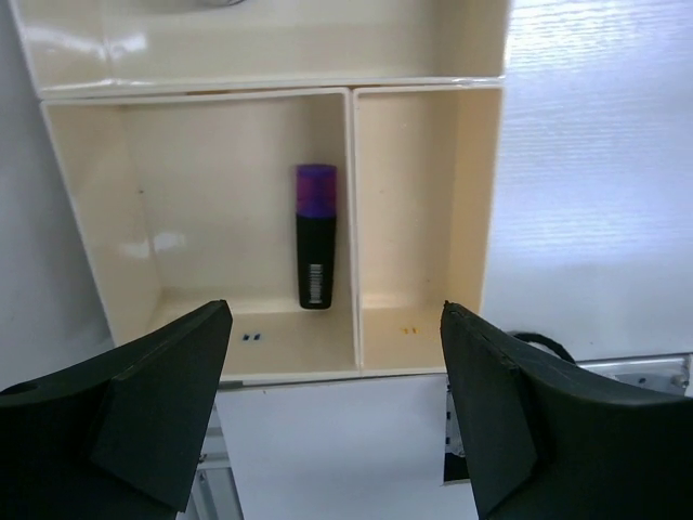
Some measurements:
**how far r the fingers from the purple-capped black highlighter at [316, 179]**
14.4 cm

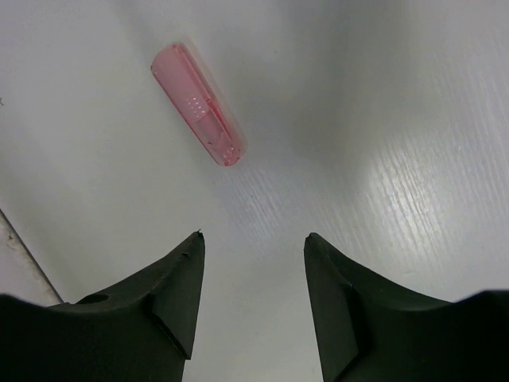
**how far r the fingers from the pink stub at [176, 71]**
12.4 cm

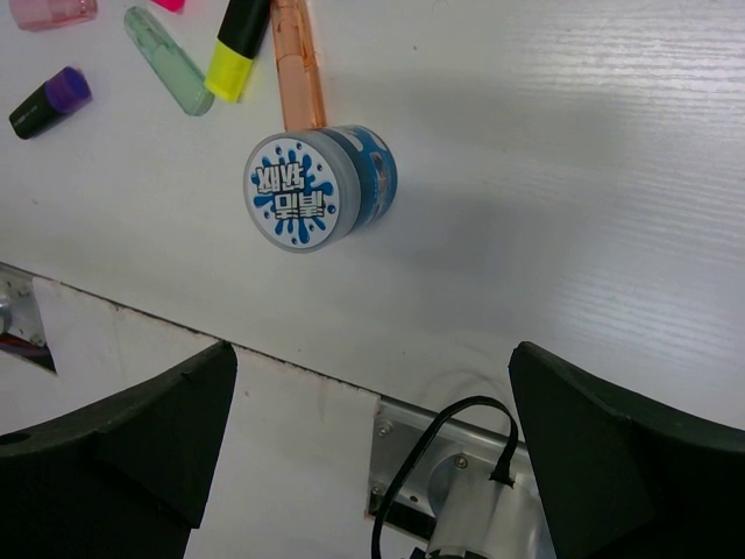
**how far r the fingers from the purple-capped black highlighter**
37.1 cm

